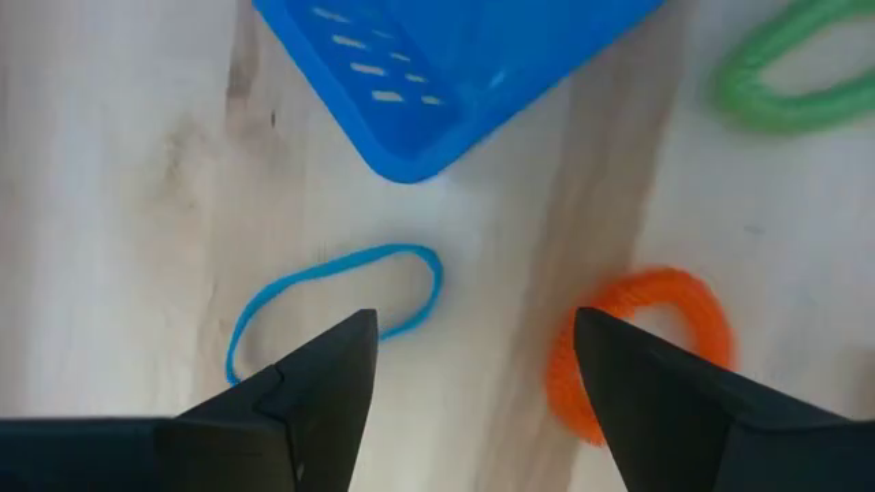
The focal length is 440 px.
How far must the arm move sideways so the gripper is aligned with the blue basket near <438, 69>?
1.1 centimetres left.

how much further forward from the jaw tips to the blue basket near <438, 69>
About 4.1 centimetres.

how about the blue basket near <438, 69>, up or down from the gripper axis in the gripper cam?
Up.

